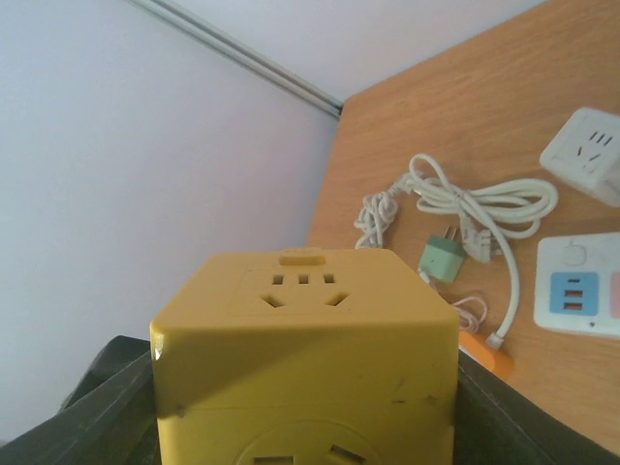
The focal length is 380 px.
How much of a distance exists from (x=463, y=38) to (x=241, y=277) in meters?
0.584

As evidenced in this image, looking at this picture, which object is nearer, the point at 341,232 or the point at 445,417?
the point at 445,417

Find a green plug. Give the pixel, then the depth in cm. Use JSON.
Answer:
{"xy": [443, 260], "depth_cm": 42.3}

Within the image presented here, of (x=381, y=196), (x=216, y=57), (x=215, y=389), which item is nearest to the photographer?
(x=215, y=389)

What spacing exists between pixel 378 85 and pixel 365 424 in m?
0.708

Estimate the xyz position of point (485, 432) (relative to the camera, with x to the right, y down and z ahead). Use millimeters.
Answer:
(32, 37, 68)

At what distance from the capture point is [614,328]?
0.272 m

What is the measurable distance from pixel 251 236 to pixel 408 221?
0.328m

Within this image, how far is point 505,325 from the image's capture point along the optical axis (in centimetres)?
35.6

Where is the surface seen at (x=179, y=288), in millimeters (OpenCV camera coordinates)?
(-225, 103, 670)

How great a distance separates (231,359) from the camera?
0.224 feet

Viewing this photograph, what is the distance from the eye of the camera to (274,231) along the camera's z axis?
0.764 metres

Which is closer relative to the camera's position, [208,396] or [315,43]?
[208,396]

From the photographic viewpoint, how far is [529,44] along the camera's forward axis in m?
0.446

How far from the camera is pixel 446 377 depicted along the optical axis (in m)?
0.071

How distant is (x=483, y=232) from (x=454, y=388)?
35.4 cm

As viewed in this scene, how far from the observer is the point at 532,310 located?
350 mm

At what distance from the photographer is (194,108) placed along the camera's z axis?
68.7 cm
